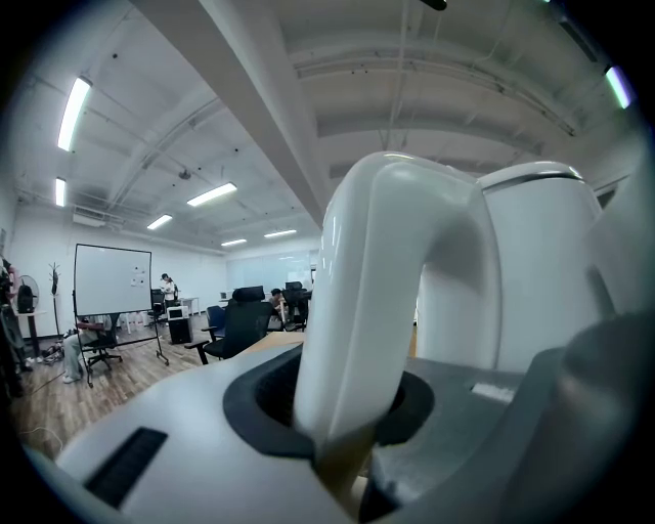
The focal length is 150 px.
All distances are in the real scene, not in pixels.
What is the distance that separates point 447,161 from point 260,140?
4.376m

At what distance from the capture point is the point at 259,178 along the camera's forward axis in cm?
343.9

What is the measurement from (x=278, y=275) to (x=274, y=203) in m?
2.788

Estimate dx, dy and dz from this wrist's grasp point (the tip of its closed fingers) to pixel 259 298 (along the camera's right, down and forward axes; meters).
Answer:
(-0.727, 0.307, 1.444)

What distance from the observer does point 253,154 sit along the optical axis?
2588mm

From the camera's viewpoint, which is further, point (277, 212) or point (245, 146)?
point (277, 212)

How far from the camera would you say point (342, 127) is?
211.4 centimetres

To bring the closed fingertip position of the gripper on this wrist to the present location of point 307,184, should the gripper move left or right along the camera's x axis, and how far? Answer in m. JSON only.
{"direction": "left", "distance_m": 0.223}

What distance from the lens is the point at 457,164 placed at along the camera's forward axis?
2.904 m

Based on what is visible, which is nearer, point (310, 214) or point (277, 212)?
point (310, 214)

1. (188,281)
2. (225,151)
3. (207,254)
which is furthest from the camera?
(207,254)

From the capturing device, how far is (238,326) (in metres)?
1.324

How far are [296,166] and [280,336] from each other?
4.708ft

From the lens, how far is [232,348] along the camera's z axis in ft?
3.981

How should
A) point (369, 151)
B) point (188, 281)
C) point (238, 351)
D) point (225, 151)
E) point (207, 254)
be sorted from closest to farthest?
point (238, 351), point (225, 151), point (369, 151), point (188, 281), point (207, 254)

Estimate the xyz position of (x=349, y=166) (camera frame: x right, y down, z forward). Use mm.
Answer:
(549, -2411, 3404)

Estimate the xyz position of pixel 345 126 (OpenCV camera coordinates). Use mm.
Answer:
(310, -2341, 2099)

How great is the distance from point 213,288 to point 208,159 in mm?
5182

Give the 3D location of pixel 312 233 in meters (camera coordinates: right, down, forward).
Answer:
(-0.577, -1.233, 6.117)

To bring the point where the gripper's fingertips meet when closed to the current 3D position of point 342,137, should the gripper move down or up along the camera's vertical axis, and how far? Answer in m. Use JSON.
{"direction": "up", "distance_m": 2.496}

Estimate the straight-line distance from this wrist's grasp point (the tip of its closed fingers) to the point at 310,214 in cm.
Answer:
247.4

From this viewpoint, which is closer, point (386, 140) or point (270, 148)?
point (270, 148)

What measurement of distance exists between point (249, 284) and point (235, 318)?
17.009 feet

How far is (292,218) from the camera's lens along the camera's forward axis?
5942 mm

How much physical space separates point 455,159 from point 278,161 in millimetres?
4307

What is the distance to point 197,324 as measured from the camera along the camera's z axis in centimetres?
387.3

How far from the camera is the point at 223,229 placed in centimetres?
571.4
